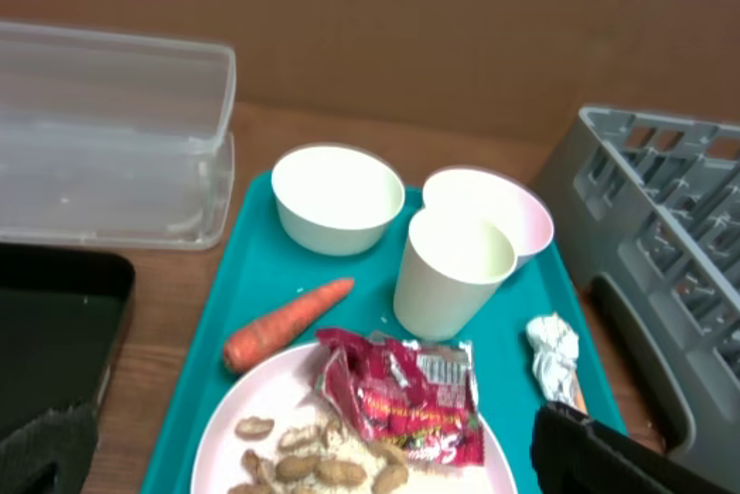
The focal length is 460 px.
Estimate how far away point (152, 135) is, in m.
0.49
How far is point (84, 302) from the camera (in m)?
0.34
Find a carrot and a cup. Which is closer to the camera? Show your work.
Carrot: at (278, 327), depth ≈ 31.8 cm
Cup: at (460, 254), depth ≈ 35.5 cm
Compare the depths: 31.8 < 35.5
Closer: carrot
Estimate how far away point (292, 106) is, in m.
0.60
